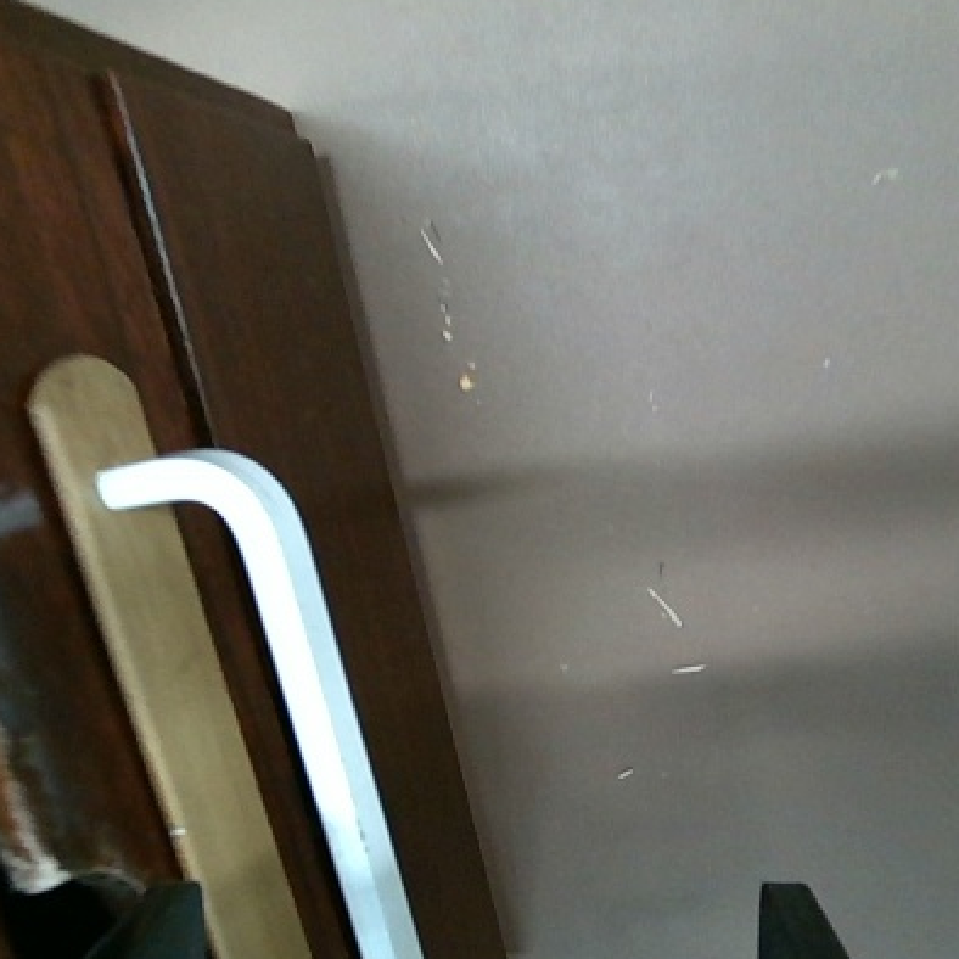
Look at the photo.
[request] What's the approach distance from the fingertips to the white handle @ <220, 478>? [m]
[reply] 0.015
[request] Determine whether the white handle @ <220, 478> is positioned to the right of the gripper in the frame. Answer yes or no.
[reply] No
